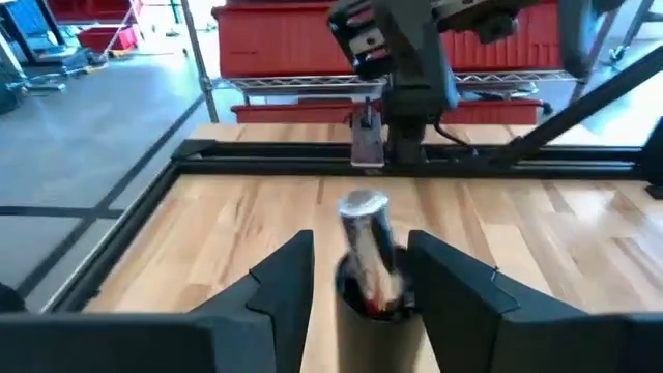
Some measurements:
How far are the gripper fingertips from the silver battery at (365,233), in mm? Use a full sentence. The silver battery at (365,233) sits 10 mm from the gripper's fingertips.
